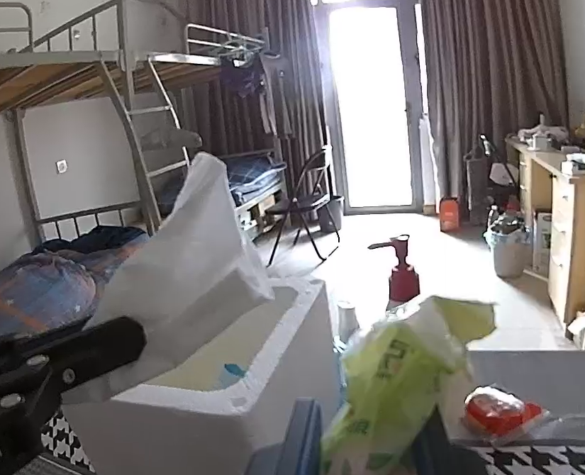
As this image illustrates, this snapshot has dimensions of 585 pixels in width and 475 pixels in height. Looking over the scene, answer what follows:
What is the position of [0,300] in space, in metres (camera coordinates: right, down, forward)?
(-0.965, 0.159, 1.176)

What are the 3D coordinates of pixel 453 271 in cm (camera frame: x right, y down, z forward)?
(96.3, 19.1, 248.4)

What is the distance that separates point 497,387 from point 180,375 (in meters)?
0.321

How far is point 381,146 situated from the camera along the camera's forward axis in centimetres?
373.7

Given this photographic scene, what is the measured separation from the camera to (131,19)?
316.8cm

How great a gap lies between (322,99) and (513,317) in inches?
97.21

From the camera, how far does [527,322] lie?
1815 millimetres

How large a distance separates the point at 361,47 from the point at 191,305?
3.828 meters

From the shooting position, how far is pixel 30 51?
1.332 m

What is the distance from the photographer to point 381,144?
3.732 metres

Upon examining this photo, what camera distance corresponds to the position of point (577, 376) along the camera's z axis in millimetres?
387

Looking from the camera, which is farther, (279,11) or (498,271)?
(279,11)

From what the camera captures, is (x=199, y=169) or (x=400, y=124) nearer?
(x=199, y=169)

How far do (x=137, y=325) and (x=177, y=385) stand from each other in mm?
257

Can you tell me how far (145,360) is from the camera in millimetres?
158

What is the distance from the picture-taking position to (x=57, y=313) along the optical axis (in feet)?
4.155

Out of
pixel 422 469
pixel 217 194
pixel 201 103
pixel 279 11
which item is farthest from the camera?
pixel 201 103

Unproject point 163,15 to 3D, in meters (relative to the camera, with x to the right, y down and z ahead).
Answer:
(-1.257, -2.079, 3.554)

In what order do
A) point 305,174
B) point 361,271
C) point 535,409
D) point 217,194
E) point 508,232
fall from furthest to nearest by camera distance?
1. point 305,174
2. point 361,271
3. point 508,232
4. point 535,409
5. point 217,194

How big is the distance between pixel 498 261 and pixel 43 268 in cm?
228.5

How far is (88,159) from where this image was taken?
2852 millimetres

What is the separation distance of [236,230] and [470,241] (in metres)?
3.039

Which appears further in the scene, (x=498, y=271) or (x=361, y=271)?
(x=361, y=271)
